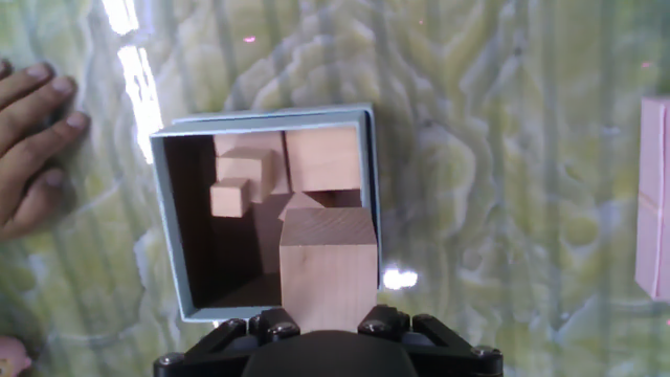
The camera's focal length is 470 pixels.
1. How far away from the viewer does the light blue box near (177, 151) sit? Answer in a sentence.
From the lens, the light blue box near (177, 151) is about 0.354 metres away.
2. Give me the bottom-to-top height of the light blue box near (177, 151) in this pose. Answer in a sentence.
The light blue box near (177, 151) rises 0.075 metres from the work surface.
